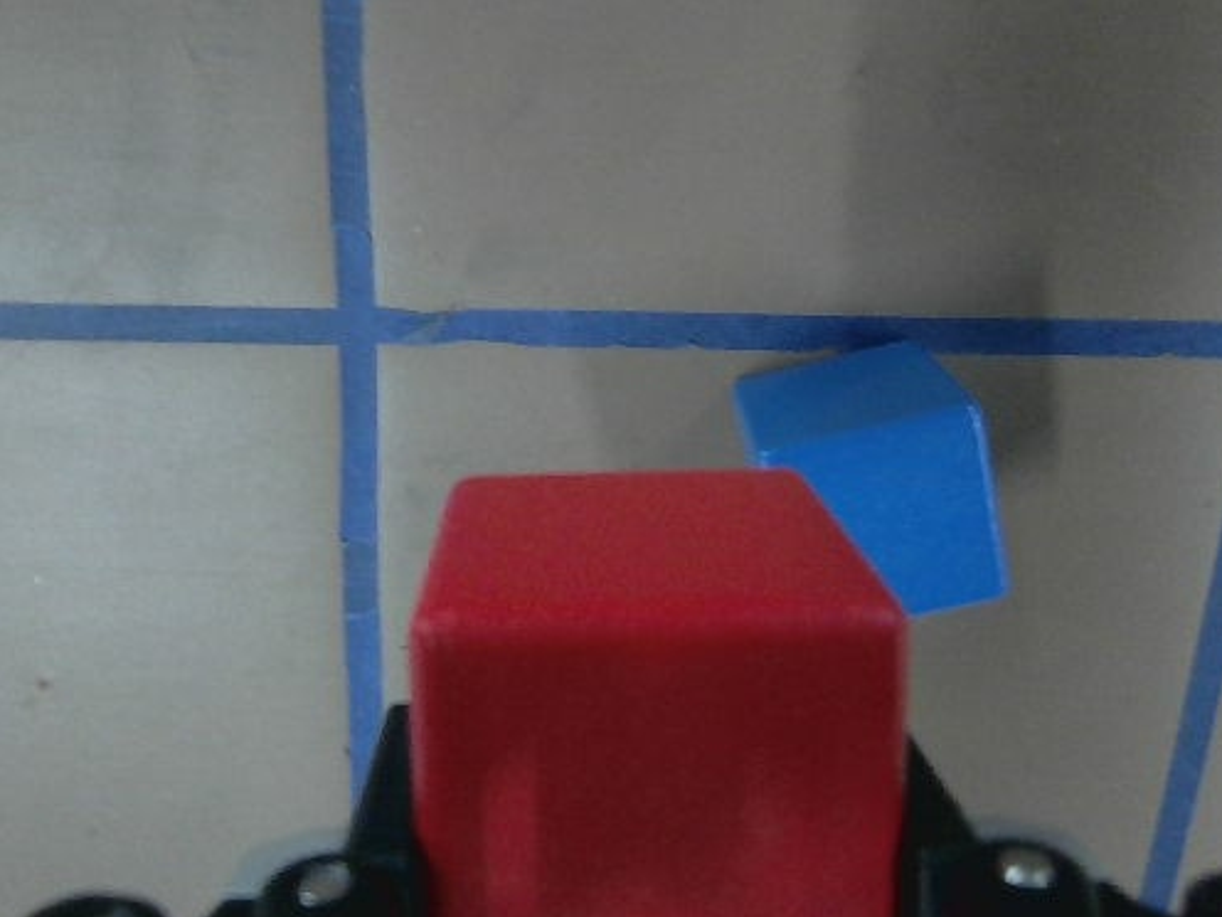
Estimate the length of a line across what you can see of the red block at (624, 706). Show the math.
Physical size ≈ 5.0 cm
Endpoints: (412, 706), (900, 706)
Size in pixels = 900 - 412 = 488 px
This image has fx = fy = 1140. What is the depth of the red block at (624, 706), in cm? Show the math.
Distance from the camera = focal length × physical size / size in pixels = 1140 × 5.0 / 488 = 11.7 cm
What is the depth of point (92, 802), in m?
0.343
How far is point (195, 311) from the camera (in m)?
0.298
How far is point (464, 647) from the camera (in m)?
0.113
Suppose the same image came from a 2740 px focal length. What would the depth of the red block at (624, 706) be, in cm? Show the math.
Distance from the camera = focal length × physical size / size in pixels = 2740 × 5.0 / 488 = 28.1 cm
